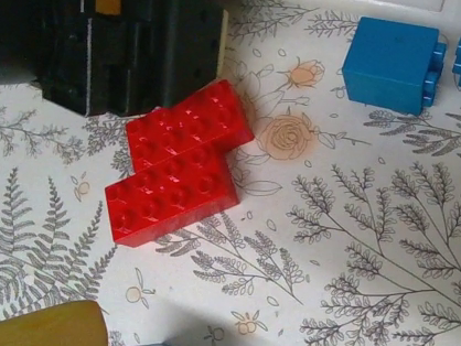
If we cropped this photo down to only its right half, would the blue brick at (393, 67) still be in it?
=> yes
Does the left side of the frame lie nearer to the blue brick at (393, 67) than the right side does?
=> no
